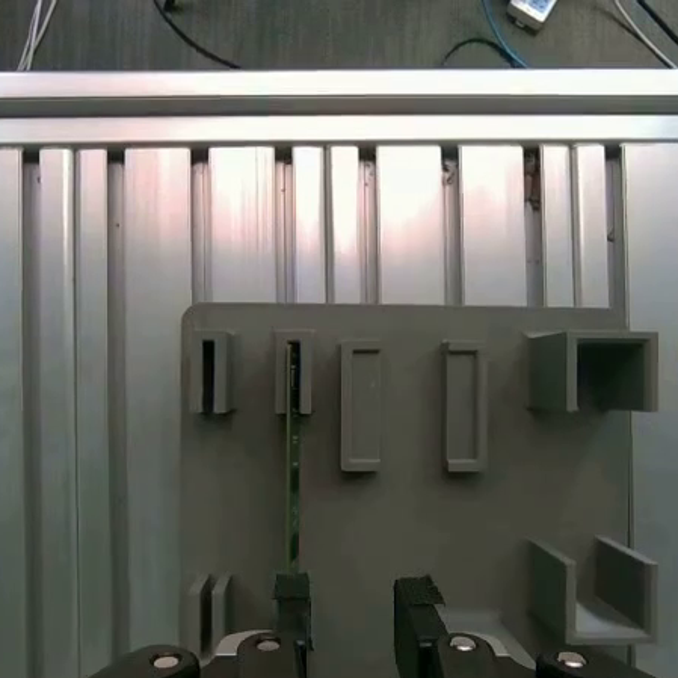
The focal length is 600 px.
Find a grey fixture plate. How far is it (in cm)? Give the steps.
Position in the image: (499, 530)
Endpoints: (182, 513), (627, 517)
Size in pixels = √((627 - 182)² + (517 - 513)²) = 445 px
True size ≈ 20.6 cm
Distance from the camera = focal length · true size / size in pixels = 600 · 20.6 / 445 = 27.8 cm
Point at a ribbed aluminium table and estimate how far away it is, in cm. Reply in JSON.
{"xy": [15, 452], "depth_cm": 27.8}
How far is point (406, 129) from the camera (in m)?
0.284
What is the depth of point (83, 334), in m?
0.281
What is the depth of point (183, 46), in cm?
112.4
